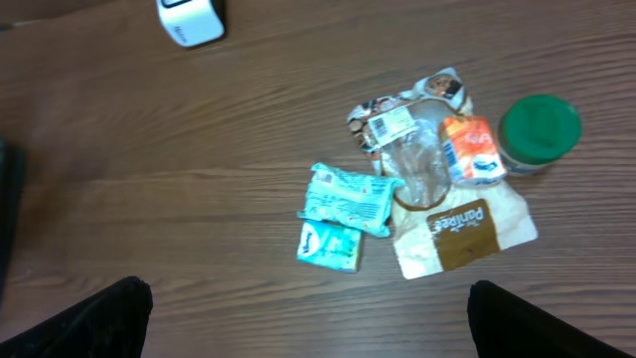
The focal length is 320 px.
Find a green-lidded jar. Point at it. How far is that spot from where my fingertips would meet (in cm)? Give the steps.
Where the fingertips would meet: at (314, 296), depth ≈ 9.5 cm
Green-lidded jar: at (539, 126), depth ≈ 30.5 cm
Forward = object depth − fingertip depth = 30.5 − 9.5 = 21.0 cm
Right of the fingertips ≈ 21.4 cm
Down from the fingertips ≈ -8.3 cm
Distance = √(forward² + right² + down²) = √(21.0² + 21.4² + (-8.3)²) = 31.1 cm
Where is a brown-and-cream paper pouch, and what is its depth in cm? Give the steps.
Pixel: (464, 231)
Edge pixels: (409, 90), (472, 260)
Size in pixels = √((472 − 409)² + (260 − 90)²) = 181 px
Physical size ≈ 21.4 cm
Distance from the camera = focal length × physical size ÷ size in pixels = 320 × 21.4 ÷ 181 = 37.8 cm
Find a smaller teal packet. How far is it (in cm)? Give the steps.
Pixel: (331, 245)
Edge pixels: (299, 239), (361, 252)
Size in pixels = √((361 − 299)² + (252 − 239)²) = 63 px
Physical size ≈ 7.8 cm
Distance from the camera = focal length × physical size ÷ size in pixels = 320 × 7.8 ÷ 63 = 39.6 cm
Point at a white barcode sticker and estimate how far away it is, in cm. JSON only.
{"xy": [391, 123], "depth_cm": 39.6}
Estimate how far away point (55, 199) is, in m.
0.574
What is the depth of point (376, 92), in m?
0.447
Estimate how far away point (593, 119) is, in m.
0.367
